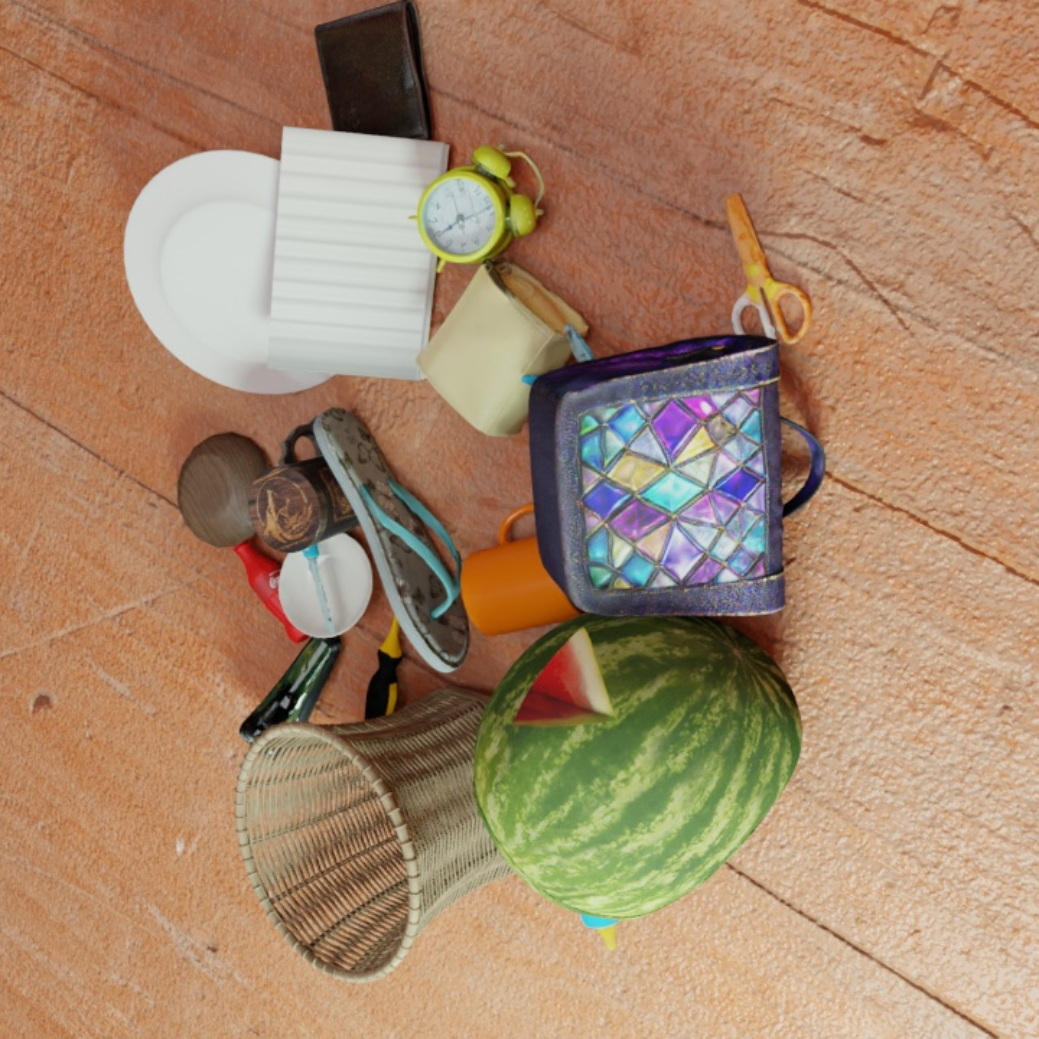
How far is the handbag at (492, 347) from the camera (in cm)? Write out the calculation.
Opposite edges: (543, 284), (455, 410)
Actual span across the line of sight ≈ 13.1 cm
Span in pixels = √((543 − 455)² + (410 − 284)²) = 154 px
Focal length ≈ 1320 px
Depth = focal length × actual span / span in pixels = 1320 × 13.1 / 154 = 112.3 cm
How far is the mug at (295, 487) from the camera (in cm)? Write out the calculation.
Opposite edges: (297, 426), (345, 532)
Actual span across the line of sight ≈ 10.9 cm
Span in pixels = √((345 − 297)² + (532 − 426)²) = 116 px
Depth = focal length × actual span / span in pixels = 1320 × 10.9 / 116 = 124.0 cm
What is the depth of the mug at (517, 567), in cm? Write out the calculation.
Opposite edges: (514, 509), (562, 621)
Actual span across the line of sight ≈ 10.7 cm
Span in pixels = √((562 − 514)² + (621 − 509)²) = 122 px
Depth = focal length × actual span / span in pixels = 1320 × 10.7 / 122 = 115.8 cm
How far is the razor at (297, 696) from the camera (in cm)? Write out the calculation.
Opposite edges: (336, 637), (253, 742)
Actual span across the line of sight ≈ 13.4 cm
Span in pixels = √((336 − 253)² + (742 − 637)²) = 134 px
Depth = focal length × actual span / span in pixels = 1320 × 13.4 / 134 = 132.0 cm
